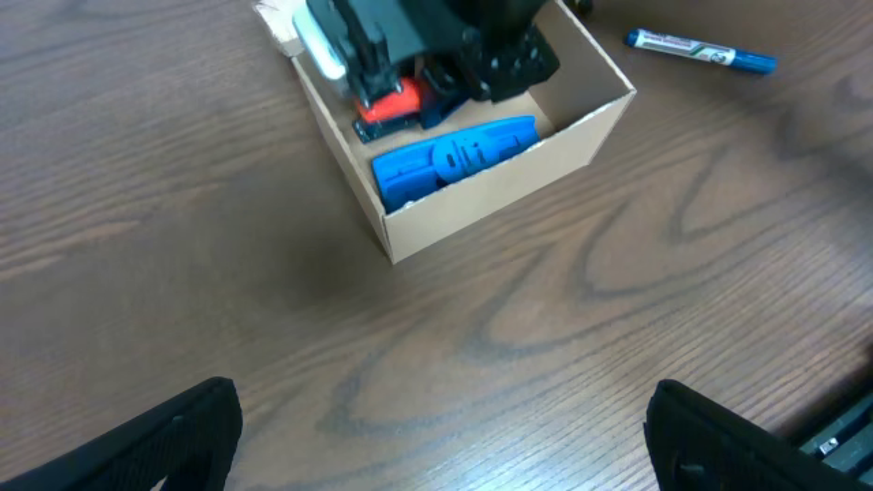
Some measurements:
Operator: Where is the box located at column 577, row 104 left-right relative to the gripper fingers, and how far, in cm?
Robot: right: 10.9 centimeters
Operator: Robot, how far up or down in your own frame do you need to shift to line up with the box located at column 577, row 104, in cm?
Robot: up: 1.9 centimeters
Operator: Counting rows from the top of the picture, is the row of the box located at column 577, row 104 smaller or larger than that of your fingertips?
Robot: smaller
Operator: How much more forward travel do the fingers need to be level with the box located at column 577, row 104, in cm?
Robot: about 29.4 centimeters
